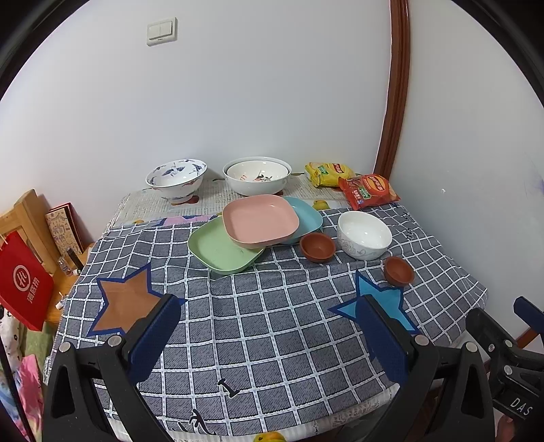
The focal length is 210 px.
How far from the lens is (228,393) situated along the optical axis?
0.212m

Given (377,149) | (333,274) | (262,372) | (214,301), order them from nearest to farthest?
(262,372) < (214,301) < (333,274) < (377,149)

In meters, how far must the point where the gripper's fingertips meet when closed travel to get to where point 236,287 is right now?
0.222

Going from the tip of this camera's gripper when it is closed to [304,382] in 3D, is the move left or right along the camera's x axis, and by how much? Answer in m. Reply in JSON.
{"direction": "right", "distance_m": 0.048}

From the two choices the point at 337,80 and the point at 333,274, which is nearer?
the point at 333,274

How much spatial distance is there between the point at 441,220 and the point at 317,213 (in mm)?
473

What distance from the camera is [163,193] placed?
1.596 ft

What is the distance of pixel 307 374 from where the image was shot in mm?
239

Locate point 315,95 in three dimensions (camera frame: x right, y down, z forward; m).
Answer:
(0.152, -0.465, 0.562)

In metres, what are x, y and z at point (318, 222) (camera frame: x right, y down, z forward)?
(0.113, -0.032, 0.464)

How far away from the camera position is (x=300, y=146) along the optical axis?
26.47 inches

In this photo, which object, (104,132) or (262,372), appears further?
(104,132)

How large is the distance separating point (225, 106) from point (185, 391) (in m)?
0.684

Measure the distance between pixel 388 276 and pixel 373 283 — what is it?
0.032 meters

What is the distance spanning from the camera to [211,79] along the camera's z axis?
0.469 meters

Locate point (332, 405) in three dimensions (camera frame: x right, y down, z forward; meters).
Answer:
(0.084, 0.222, 0.200)

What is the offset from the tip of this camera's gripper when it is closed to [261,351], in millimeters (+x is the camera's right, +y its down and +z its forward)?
(-11, 127, 135)

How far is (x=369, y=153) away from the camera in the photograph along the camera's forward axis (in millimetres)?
741

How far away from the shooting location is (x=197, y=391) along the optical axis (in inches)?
8.23

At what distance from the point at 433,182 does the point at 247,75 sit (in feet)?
2.281

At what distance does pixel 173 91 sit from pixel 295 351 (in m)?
0.702

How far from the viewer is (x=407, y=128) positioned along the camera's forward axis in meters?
0.588

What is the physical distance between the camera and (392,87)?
21.13 inches

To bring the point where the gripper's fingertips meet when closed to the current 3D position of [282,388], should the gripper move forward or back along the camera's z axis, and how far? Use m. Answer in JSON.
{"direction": "forward", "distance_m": 0.093}

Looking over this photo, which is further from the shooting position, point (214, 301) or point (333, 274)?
point (333, 274)

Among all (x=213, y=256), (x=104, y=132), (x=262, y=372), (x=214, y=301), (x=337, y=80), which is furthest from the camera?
(x=337, y=80)

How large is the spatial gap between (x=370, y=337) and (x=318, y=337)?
0.223 m
